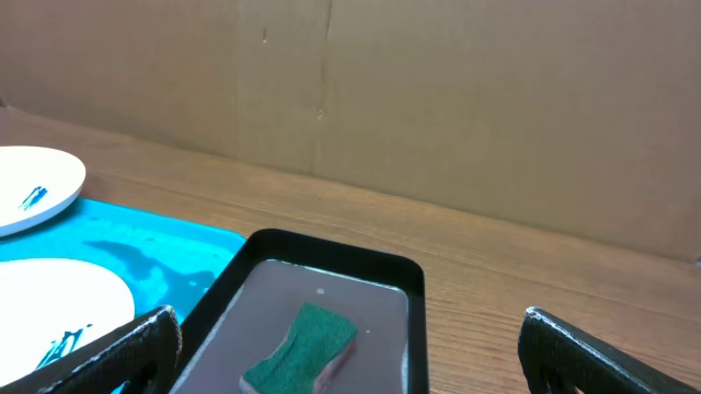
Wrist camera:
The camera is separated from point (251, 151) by 0.661 m.
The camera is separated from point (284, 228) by 0.482 m.
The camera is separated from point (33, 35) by 0.680 m.
